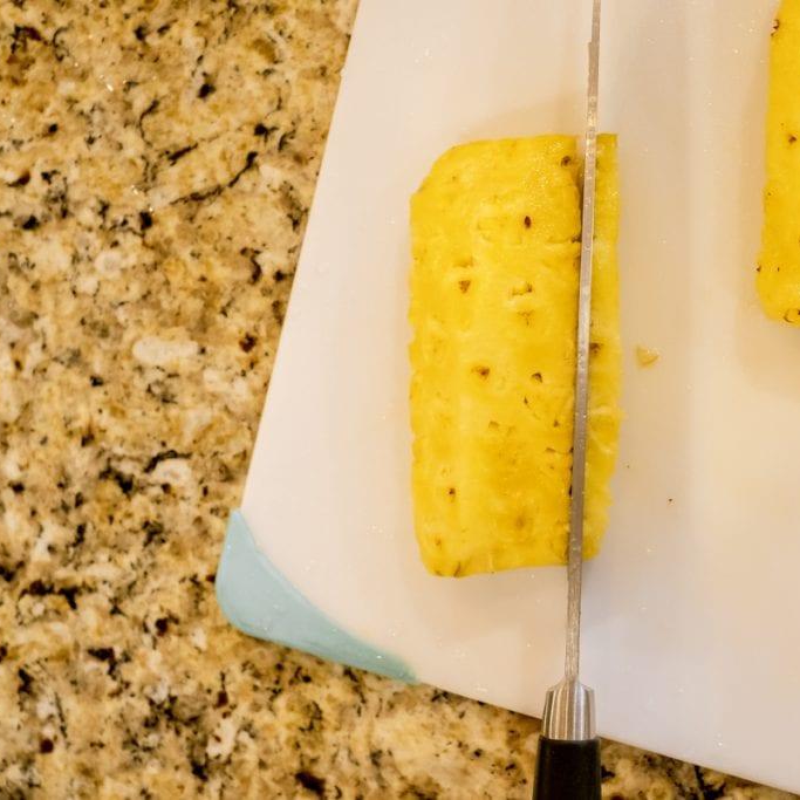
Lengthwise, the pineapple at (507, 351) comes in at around 12 cm.
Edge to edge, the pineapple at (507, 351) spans 6 cm.
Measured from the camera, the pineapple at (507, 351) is 34 cm away.
